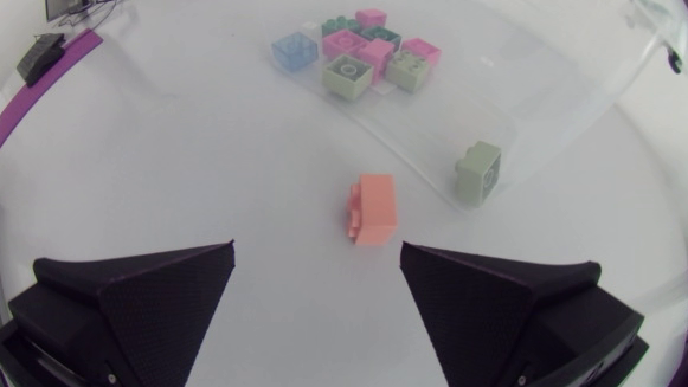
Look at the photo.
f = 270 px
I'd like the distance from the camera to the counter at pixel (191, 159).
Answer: 7.1 inches
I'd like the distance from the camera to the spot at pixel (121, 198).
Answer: 6.2 inches
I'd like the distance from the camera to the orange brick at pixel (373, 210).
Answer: 5.5 inches
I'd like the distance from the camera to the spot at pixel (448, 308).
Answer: 2.8 inches
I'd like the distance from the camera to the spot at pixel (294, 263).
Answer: 6.0 inches
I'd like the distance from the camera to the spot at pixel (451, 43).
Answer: 11.6 inches
